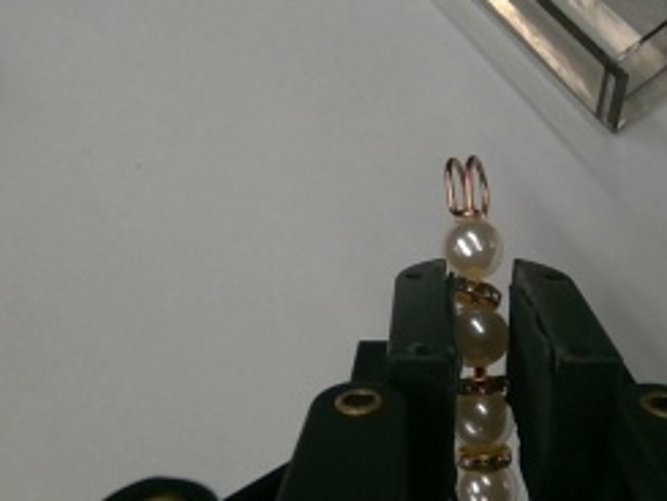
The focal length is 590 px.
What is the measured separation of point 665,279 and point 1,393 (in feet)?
0.663

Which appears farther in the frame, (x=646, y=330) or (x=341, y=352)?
(x=341, y=352)

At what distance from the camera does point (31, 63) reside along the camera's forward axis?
0.797ft

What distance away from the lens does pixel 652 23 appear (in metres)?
0.173

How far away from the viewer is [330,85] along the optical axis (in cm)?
19.9

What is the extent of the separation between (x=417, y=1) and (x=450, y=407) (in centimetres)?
16.6

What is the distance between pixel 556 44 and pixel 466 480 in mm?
133

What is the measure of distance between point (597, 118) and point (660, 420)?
0.421 ft

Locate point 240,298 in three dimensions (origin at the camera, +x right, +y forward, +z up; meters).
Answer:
(-0.027, 0.184, -0.015)

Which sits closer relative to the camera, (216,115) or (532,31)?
(532,31)

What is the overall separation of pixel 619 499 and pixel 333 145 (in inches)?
5.73

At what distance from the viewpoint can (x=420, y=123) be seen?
18.5 cm

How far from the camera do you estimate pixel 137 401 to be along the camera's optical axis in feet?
0.604

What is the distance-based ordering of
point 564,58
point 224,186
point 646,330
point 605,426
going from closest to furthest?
1. point 605,426
2. point 646,330
3. point 564,58
4. point 224,186

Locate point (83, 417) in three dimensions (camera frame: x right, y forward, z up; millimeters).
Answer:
(-74, 188, -50)

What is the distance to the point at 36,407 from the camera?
19.4 centimetres

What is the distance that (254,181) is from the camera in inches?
7.73

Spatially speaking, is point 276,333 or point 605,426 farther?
point 276,333

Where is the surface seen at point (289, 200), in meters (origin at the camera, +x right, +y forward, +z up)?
(-0.013, 0.190, 0.016)

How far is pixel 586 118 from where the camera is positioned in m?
0.169

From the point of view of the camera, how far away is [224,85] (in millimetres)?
213

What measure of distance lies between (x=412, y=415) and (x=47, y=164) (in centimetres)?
19.3

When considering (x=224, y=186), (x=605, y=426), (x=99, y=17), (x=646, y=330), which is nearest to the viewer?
(x=605, y=426)
